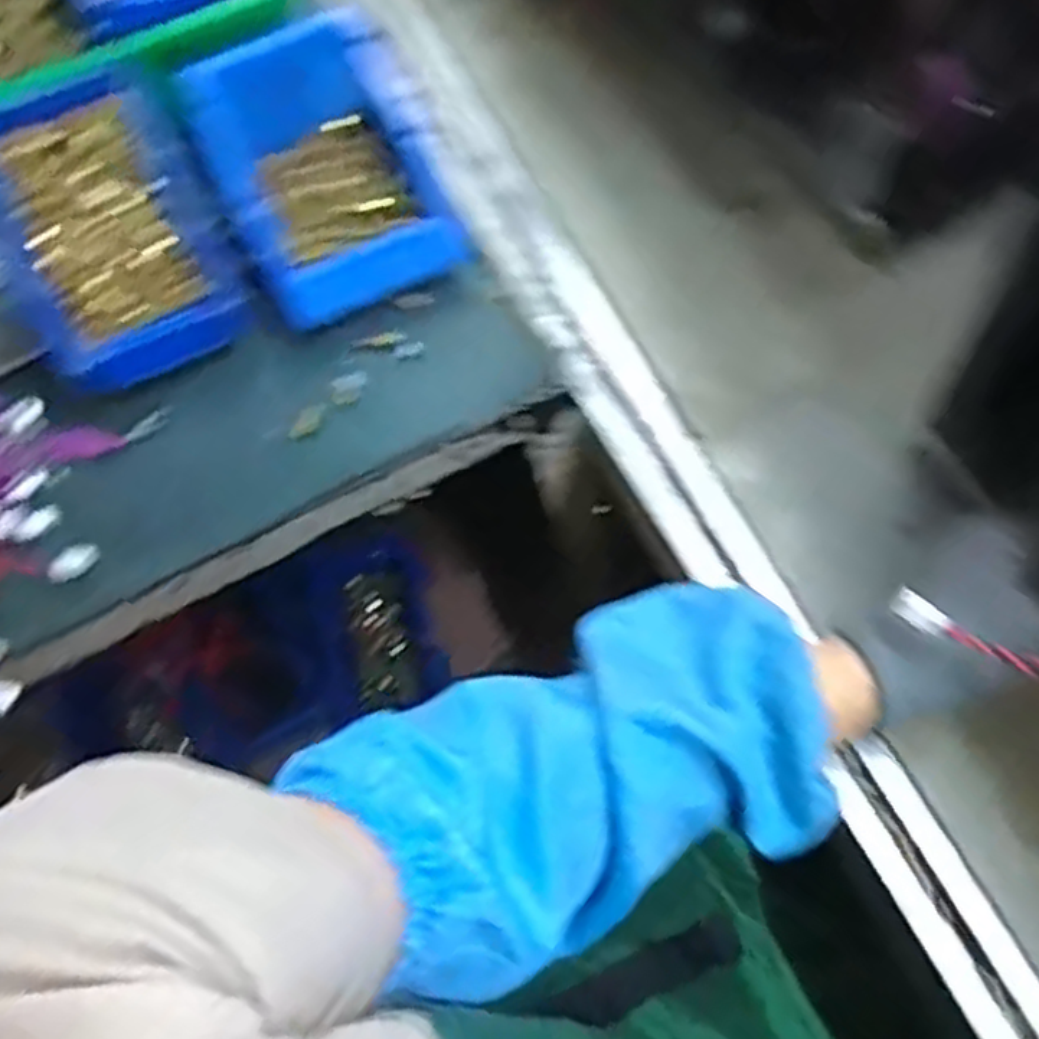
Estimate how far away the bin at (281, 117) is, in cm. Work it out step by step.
Endpoints: (265, 36), (380, 303)
Real size ≈ 17.4 cm
Size in the image = √((380 − 265)² + (303 − 36)²) = 291 px
Focal length ≈ 950 px
Distance = focal length × real size ÷ size in the image = 950 × 17.4 ÷ 291 = 56.8 cm
